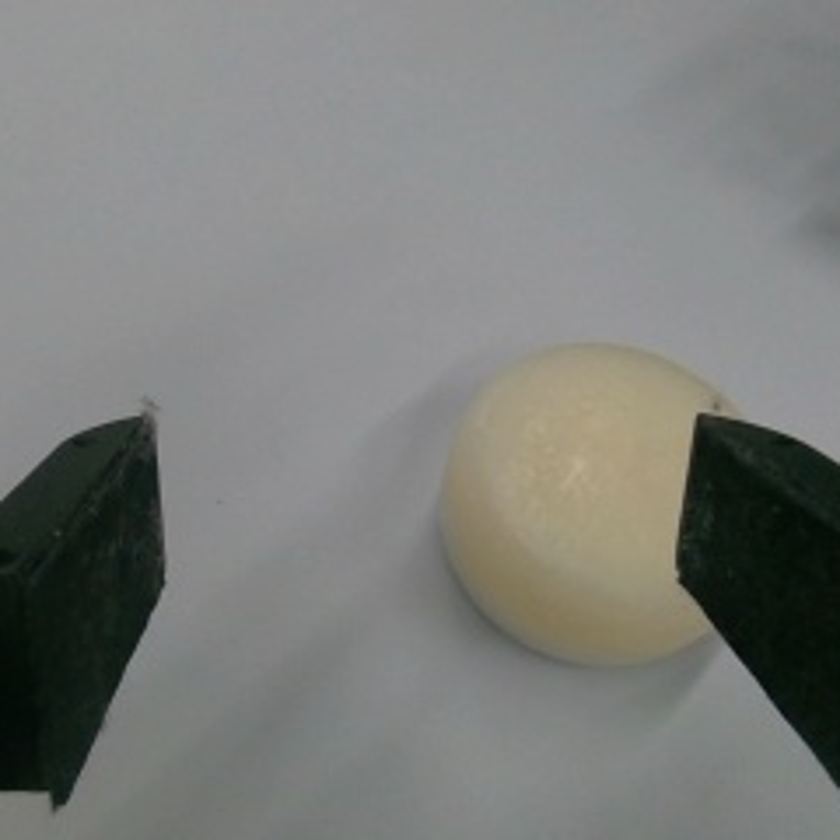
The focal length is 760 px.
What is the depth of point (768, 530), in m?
0.081
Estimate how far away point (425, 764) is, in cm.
14.8
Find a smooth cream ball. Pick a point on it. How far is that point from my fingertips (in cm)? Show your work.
Where the fingertips would meet: pixel (408, 470), depth ≈ 11.4 cm
Smooth cream ball: pixel (568, 467), depth ≈ 14.7 cm
Ahead = object depth − fingertip depth = 14.7 − 11.4 = 3.3 cm
Right of the fingertips ≈ 3.4 cm
Down from the fingertips ≈ 0.2 cm
Total distance = √(ahead² + right² + down²) = √(3.3² + 3.4² + 0.2²) = 4.7 cm
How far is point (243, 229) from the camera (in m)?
0.231
